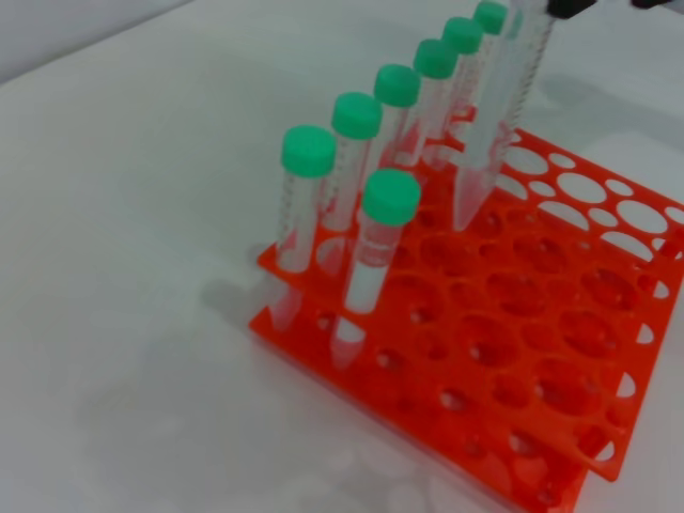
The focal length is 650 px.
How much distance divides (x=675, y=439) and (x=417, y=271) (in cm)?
15.5

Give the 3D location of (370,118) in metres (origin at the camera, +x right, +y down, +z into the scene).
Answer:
(0.014, -0.058, 0.266)

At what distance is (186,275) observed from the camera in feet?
1.106

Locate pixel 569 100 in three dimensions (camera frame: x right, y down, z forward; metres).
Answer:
(0.199, -0.135, 0.559)

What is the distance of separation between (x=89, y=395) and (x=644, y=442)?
0.258 metres

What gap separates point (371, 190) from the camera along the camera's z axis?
0.761 feet

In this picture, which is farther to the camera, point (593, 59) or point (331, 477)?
point (593, 59)

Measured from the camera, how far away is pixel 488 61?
38.7cm

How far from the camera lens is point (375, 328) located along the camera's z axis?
0.876 ft

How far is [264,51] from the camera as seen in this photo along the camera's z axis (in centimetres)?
51.9

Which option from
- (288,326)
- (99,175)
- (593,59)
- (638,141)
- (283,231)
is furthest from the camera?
(593,59)

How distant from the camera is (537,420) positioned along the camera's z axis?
255 millimetres

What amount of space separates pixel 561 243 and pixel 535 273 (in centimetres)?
3.1

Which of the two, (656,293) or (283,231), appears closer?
(283,231)

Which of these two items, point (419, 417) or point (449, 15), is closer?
point (419, 417)

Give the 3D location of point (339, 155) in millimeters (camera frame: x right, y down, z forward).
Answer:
(2, -45, 278)

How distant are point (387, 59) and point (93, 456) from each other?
407mm

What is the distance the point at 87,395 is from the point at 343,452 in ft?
0.365

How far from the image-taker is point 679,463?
0.312 meters

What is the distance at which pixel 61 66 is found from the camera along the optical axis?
450 mm

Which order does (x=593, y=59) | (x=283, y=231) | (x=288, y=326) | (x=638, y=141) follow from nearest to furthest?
1. (x=283, y=231)
2. (x=288, y=326)
3. (x=638, y=141)
4. (x=593, y=59)

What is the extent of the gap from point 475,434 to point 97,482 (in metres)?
0.157

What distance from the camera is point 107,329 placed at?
304mm
